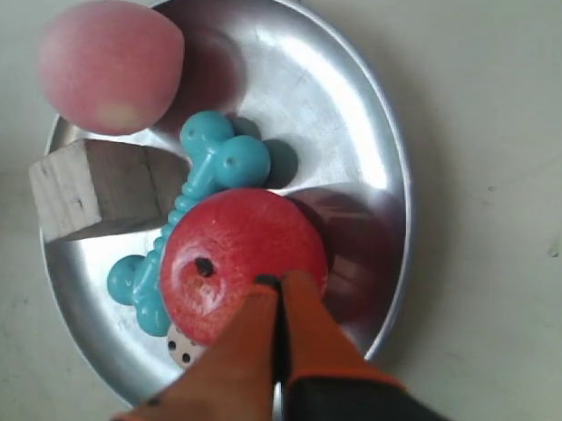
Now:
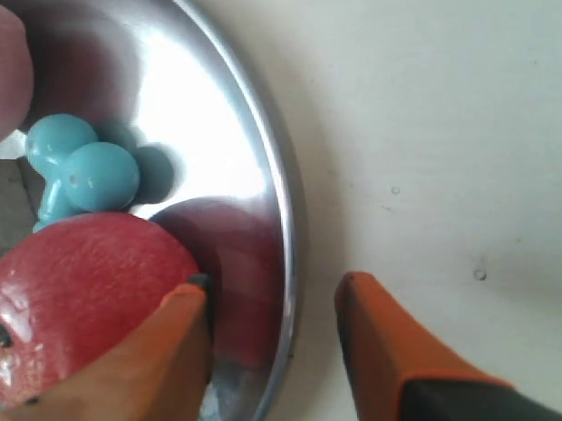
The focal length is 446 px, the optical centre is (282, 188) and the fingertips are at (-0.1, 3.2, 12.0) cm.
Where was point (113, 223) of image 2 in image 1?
[271, 195]
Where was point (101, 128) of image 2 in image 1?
[234, 124]
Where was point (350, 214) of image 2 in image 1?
[454, 207]
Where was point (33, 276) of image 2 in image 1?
[233, 225]
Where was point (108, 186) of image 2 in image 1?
[251, 170]
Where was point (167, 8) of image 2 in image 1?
[299, 26]
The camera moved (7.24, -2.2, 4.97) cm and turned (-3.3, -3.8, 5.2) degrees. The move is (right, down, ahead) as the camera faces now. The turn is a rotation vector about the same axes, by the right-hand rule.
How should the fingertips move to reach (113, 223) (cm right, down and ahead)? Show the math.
Match in image 1: (271, 195)
Lens distortion: small
Corrected for the turn = (271, 195) rotated by (3.3, 3.8, -5.2) degrees = (300, 169)
Parallax in x = 300 - 113 = 187 px
Pixels from centre = 300 - 282 = 18 px
Depth = (focal length * move right - pixels from centre * move ahead) / parallax = (446 * 7.24 - 18 * 4.97) / 187 = (3229.04 - 89.46) / 187 = 3139.58 / 187 = 16.8 cm
Right of the camera = (x - centre x) * depth / focal length = (113 - 282) * 16.8 / 446 = -6.4 cm
Down from the camera = (y - centre y) * depth / focal length = (223 - 188) * 16.8 / 446 = 1.3 cm
Offset = (right, down, depth) - fingertips = (-6.4, 1.3, 16.8) - (-0.1, 3.2, 12.0) = (-6.3, -1.9, 4.8) cm
Between the fingers? no
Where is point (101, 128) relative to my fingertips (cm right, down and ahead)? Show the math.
Match in image 1: (234, 124)
Lens distortion: small
Corrected for the turn = (234, 124) rotated by (3.3, 3.8, -5.2) degrees = (257, 101)
Parallax in x = 257 - 101 = 156 px
Pixels from centre = 257 - 282 = -25 px
Depth = (focal length * move right - pixels from centre * move ahead) / parallax = (446 * 7.24 - (-25) * 4.97) / 156 = (3229.04 - (-124.25)) / 156 = 3353.29 / 156 = 21.5 cm
Right of the camera = (x - centre x) * depth / focal length = (101 - 282) * 21.5 / 446 = -8.7 cm
Down from the camera = (y - centre y) * depth / focal length = (128 - 188) * 21.5 / 446 = -2.9 cm
Offset = (right, down, depth) - fingertips = (-8.7, -2.9, 21.5) - (-0.1, 3.2, 12.0) = (-8.6, -6.1, 9.5) cm
Between the fingers? no
